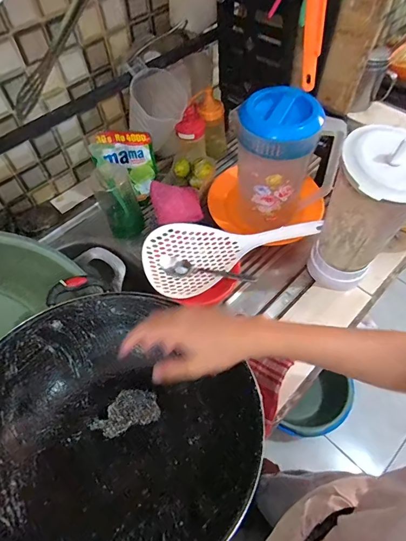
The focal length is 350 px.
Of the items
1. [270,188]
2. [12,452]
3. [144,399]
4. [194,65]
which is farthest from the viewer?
[194,65]

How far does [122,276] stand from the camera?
1.868ft

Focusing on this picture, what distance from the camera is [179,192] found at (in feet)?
2.087

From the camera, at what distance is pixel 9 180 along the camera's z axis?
637mm

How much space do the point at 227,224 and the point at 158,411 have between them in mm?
356

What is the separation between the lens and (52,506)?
1.253ft

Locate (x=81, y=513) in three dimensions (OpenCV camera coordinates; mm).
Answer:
(-133, 267, 383)

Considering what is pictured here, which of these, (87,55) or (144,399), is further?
(87,55)

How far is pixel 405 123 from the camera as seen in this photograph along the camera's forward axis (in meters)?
0.812

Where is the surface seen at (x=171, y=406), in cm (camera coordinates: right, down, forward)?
(-4.4, 18.9, 48.4)

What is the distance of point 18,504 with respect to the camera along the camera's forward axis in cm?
37.2

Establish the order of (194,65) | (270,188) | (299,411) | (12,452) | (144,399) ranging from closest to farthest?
(12,452) → (144,399) → (270,188) → (194,65) → (299,411)

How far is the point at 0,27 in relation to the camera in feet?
1.622

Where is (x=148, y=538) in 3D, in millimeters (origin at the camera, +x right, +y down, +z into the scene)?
(-57, 278, 362)

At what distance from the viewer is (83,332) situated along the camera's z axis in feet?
1.646

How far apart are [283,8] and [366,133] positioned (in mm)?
270

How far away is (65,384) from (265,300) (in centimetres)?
35.7

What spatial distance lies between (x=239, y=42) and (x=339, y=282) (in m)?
0.475

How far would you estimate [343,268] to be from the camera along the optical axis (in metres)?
0.546

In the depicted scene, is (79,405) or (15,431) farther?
(79,405)

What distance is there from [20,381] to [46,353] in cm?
4.5

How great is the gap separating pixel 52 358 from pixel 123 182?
1.032ft
